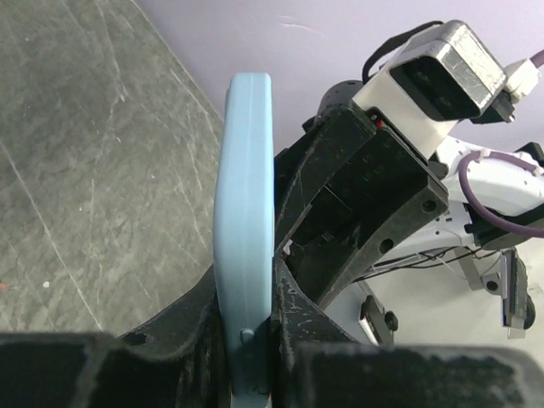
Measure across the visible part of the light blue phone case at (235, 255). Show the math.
Physical size ≈ 1.2 cm
Edge pixels: (214, 255), (272, 255)
Size in the image = 272 − 214 = 58 px
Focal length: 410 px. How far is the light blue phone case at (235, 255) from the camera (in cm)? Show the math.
Distance from the camera = focal length × physical size / size in the image = 410 × 1.2 / 58 = 8.5 cm
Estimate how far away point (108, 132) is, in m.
0.539
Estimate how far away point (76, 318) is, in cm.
41.2
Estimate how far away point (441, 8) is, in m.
0.650
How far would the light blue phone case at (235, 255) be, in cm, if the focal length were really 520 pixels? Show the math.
Distance from the camera = focal length × physical size / size in the image = 520 × 1.2 / 58 = 10.8 cm
